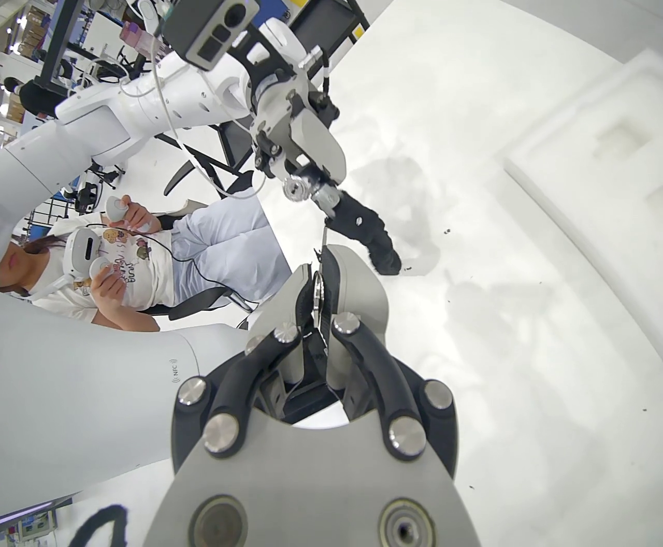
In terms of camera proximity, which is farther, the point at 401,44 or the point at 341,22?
the point at 341,22

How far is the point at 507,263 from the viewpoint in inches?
13.02

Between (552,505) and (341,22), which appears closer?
(552,505)

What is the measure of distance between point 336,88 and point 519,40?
1.143 feet

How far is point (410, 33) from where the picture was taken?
457mm

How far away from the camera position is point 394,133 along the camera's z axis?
17.84 inches

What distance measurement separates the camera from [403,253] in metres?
0.417

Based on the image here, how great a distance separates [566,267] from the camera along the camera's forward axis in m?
0.292

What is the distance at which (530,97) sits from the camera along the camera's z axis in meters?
0.332

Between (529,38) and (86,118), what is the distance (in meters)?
0.680

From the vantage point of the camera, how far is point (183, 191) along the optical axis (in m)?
2.296

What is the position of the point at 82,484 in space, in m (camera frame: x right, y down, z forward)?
(-0.295, 0.269, 0.262)

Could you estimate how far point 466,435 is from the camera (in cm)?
32.9

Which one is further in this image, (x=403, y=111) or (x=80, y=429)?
(x=403, y=111)

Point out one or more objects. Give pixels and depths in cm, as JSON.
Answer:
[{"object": "keyhole", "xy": [295, 190], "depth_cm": 18.3}]

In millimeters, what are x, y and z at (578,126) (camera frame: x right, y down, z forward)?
(306, -165, 270)

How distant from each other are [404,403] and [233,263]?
765 mm
